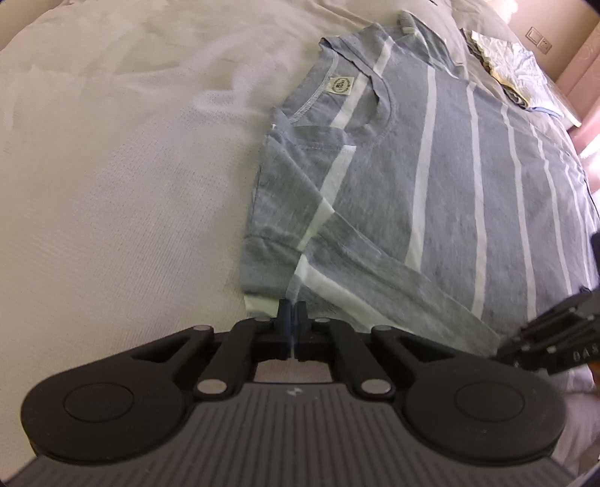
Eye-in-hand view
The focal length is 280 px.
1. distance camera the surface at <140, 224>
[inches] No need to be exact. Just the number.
7
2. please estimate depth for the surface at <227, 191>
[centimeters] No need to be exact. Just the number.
19
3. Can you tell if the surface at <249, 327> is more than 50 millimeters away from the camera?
Yes
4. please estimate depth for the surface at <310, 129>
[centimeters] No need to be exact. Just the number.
23
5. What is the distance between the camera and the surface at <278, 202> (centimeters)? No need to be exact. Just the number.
19
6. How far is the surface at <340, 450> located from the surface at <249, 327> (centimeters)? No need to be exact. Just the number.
6
